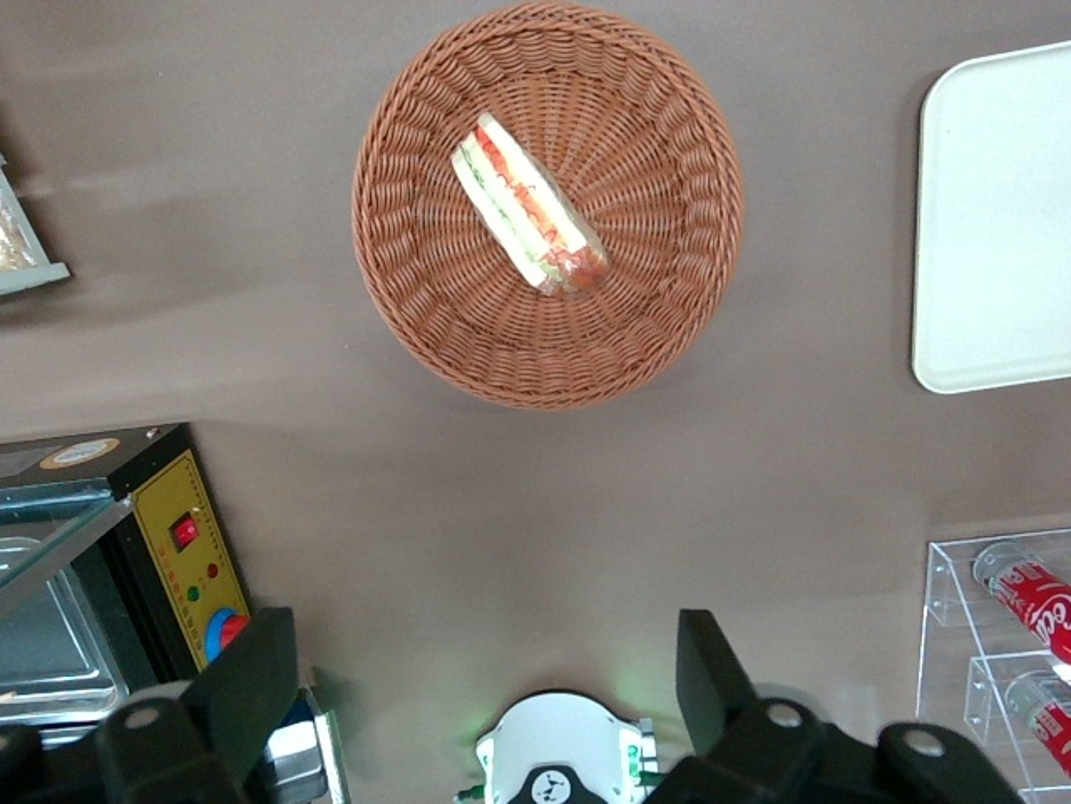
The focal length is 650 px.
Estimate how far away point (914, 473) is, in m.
0.609
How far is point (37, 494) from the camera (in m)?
0.506
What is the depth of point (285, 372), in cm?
59.5
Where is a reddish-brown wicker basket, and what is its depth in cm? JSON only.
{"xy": [593, 92], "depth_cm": 48.9}
